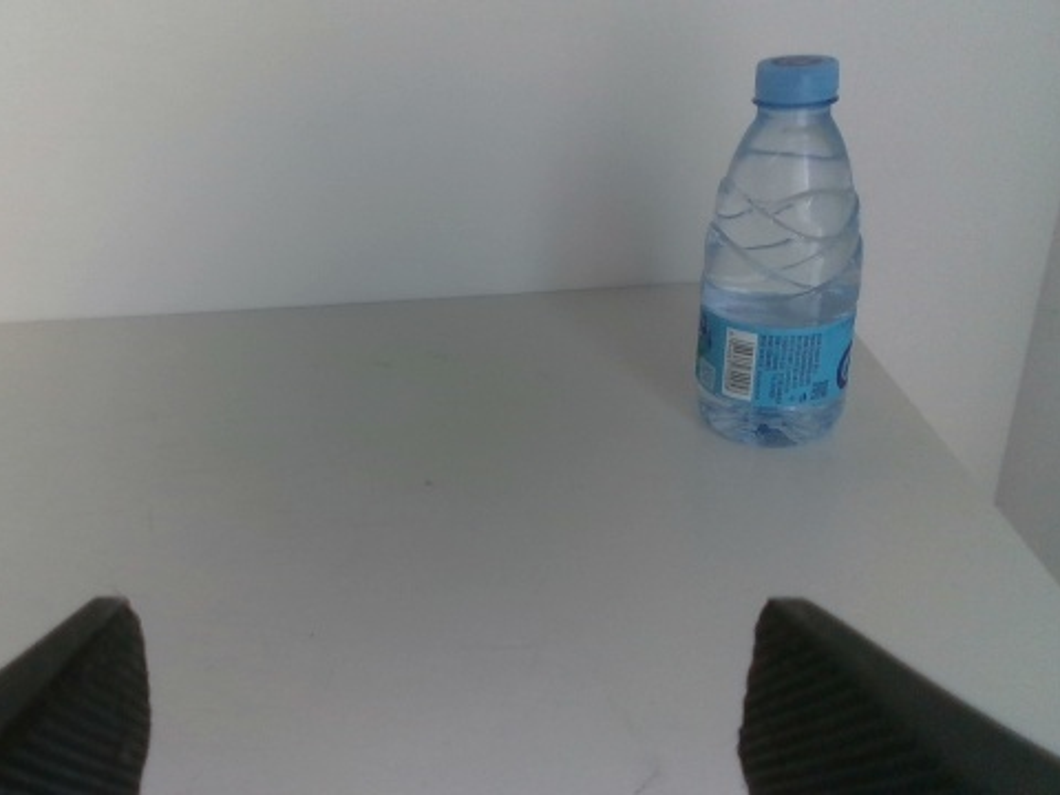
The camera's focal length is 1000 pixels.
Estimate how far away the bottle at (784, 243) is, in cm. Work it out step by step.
True size ≈ 16.5 cm
Edges: (764, 445), (803, 57)
Size in pixels = √((803 − 764)² + (445 − 57)²) = 390 px
Depth = focal length × true size / size in pixels = 1000 × 16.5 / 390 = 42.3 cm
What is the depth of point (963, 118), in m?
0.577
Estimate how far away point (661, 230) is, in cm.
62.2
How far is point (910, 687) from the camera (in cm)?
9.2
